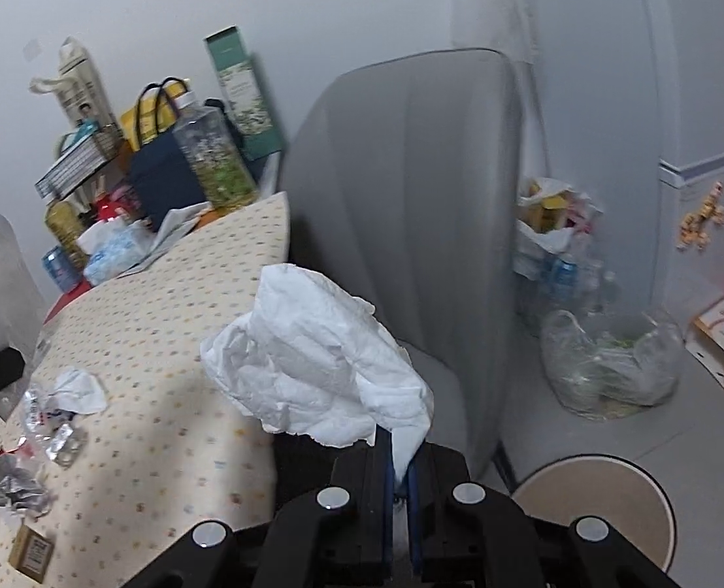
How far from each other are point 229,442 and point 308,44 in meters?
0.974

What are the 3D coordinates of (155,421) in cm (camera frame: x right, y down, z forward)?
(-18.6, 11.0, 31.2)

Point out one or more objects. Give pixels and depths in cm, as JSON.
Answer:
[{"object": "crumpled tissue", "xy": [321, 364], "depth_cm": 11.3}, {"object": "round bin", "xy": [592, 504], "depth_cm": 49.2}, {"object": "grey chair", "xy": [419, 233], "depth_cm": 55.0}]

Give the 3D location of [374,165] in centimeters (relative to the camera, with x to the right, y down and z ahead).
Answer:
(1.7, -19.3, 58.2)

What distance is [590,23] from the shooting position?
1.992 ft

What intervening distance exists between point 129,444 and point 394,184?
47.3cm

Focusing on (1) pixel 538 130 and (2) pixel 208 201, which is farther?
(1) pixel 538 130

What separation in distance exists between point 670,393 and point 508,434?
1.440 ft

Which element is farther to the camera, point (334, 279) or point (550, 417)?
point (550, 417)

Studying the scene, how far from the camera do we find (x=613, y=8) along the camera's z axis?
518mm

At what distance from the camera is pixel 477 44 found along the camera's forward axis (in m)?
0.893

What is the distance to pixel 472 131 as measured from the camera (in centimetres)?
36.7

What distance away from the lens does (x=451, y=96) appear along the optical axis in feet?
1.341

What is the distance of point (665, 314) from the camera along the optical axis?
2.312 ft

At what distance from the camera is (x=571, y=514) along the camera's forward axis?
0.528 meters

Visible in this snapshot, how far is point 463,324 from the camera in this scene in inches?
18.61

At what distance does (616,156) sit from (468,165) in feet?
2.109

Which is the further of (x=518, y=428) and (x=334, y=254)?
(x=518, y=428)
